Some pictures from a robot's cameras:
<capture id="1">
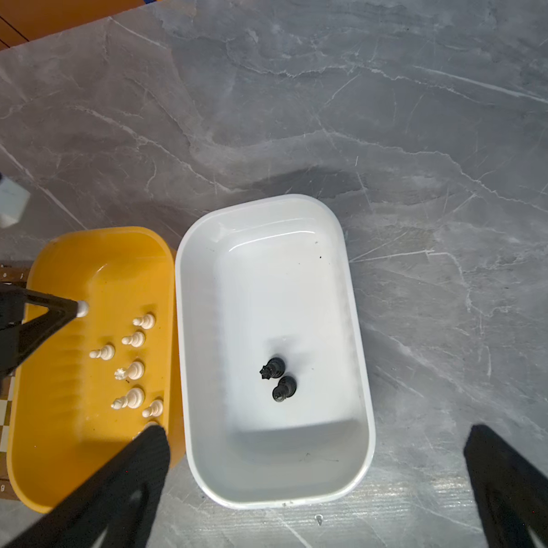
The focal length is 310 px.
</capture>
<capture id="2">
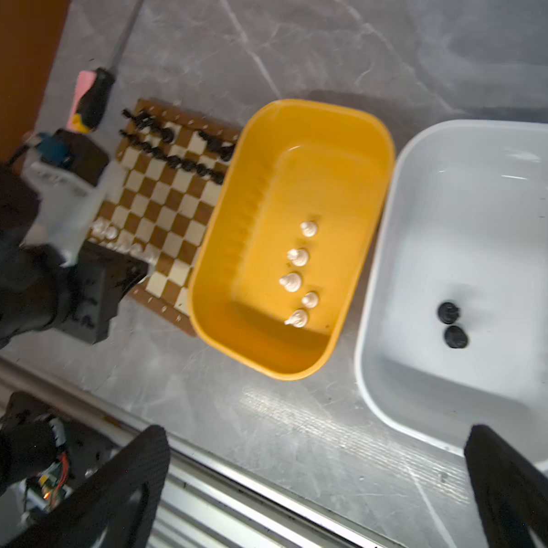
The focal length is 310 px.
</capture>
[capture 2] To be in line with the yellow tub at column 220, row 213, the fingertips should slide 96mm to the left.
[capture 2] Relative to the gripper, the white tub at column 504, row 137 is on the right.
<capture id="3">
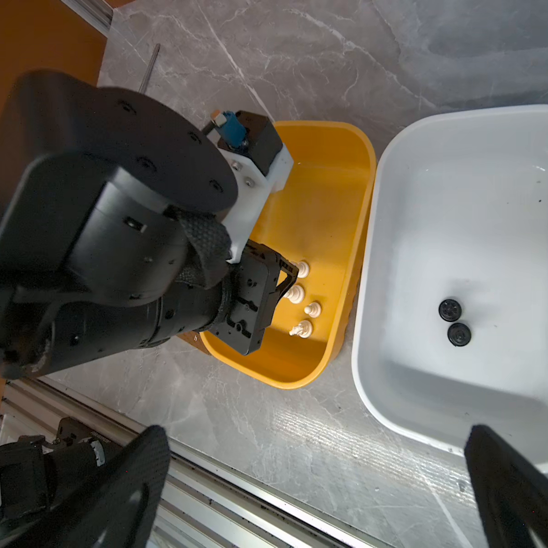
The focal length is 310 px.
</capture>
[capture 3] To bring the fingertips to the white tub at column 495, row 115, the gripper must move 145mm to the right, 76mm up and 202mm forward.
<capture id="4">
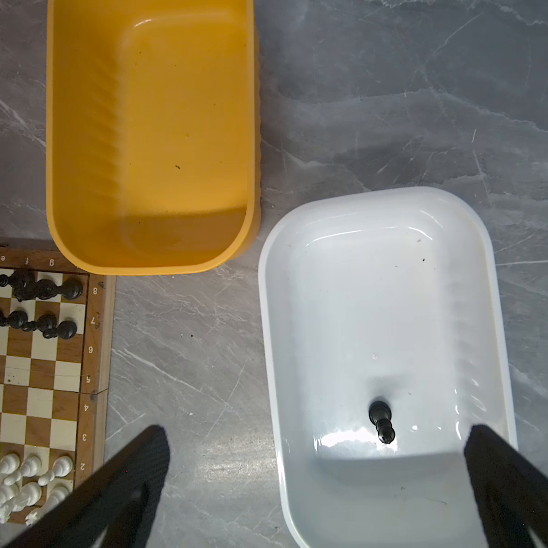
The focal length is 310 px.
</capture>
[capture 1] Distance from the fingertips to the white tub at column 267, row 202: 227mm.
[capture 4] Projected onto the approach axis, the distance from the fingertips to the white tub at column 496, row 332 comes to 103mm.
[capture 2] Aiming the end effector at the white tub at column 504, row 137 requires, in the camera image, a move up.
